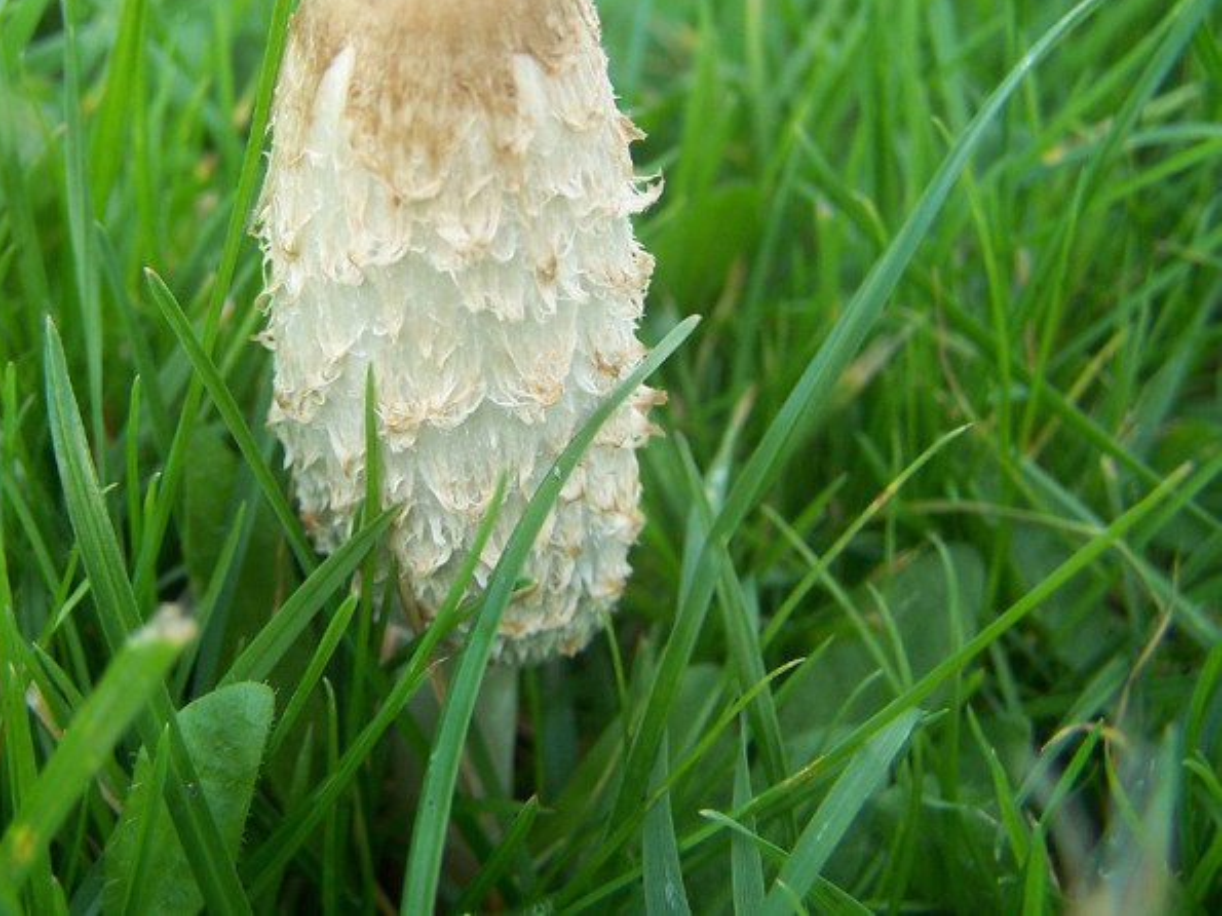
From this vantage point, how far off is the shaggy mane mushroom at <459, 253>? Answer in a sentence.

The shaggy mane mushroom at <459, 253> lies at roughly 0.235 meters from the camera.

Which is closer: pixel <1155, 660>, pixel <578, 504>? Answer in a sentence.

Comparing pixel <1155, 660> with pixel <578, 504>, the nearer to the camera is pixel <578, 504>.

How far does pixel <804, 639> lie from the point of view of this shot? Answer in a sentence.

Pixel <804, 639> appears at a camera distance of 0.314 meters.

